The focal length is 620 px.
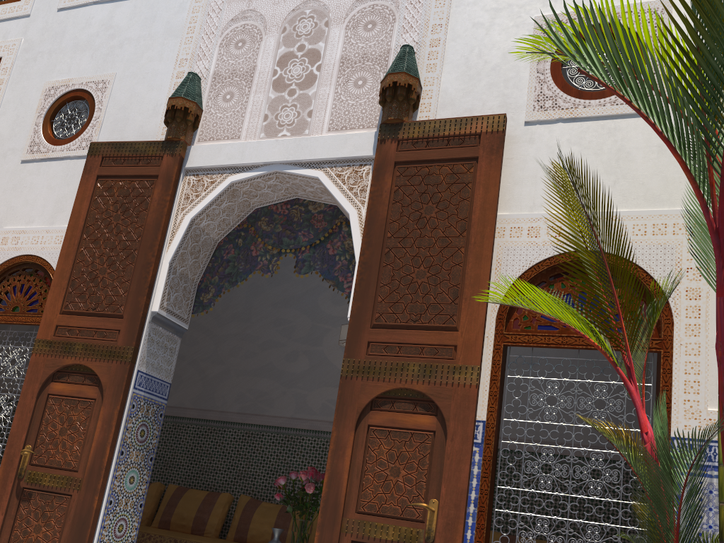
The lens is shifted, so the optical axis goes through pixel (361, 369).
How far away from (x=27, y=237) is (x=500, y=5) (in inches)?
109

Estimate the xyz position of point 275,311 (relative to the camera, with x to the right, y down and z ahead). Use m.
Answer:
(-0.78, -0.52, 5.59)

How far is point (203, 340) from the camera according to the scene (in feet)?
18.9

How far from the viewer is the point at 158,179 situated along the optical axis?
321 centimetres

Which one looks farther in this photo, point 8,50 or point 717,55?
point 8,50

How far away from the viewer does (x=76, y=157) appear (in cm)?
356

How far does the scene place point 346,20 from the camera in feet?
10.4

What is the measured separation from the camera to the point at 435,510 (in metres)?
2.32

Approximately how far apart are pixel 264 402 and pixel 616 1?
12.5 feet

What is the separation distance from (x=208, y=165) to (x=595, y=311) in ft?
7.36

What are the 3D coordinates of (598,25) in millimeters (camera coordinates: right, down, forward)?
(531, -771, 1389)

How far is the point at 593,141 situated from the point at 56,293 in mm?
2650

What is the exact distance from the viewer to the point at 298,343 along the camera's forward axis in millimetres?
5424

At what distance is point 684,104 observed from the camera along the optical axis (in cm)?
135

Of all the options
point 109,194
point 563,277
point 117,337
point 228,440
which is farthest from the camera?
point 228,440

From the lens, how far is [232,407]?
17.9 feet

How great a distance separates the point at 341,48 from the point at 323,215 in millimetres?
838

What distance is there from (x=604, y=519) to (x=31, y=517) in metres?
3.52

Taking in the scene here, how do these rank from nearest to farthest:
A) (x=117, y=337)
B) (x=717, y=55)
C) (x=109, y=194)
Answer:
(x=717, y=55)
(x=117, y=337)
(x=109, y=194)

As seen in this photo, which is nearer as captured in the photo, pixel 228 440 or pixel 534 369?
pixel 534 369

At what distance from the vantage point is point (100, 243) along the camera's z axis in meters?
3.19

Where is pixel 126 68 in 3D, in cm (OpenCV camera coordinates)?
(-138, -177, 363)

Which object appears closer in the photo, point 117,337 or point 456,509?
point 456,509
